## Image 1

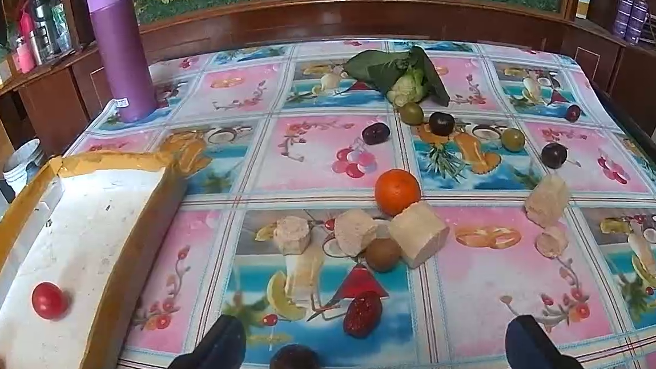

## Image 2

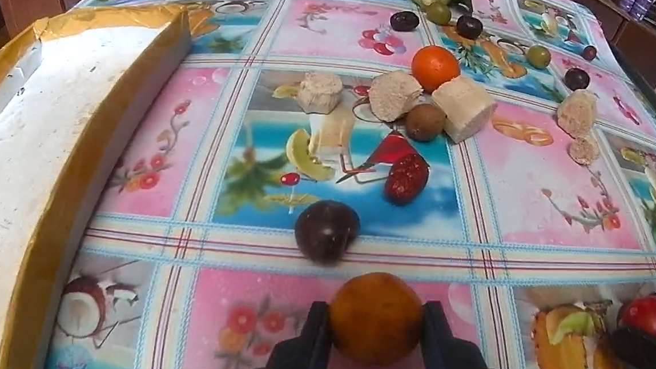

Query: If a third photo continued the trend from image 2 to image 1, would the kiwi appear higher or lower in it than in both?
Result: lower
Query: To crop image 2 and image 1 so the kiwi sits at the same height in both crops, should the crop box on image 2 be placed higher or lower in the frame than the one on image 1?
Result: higher
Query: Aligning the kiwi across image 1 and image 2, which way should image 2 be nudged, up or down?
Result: down
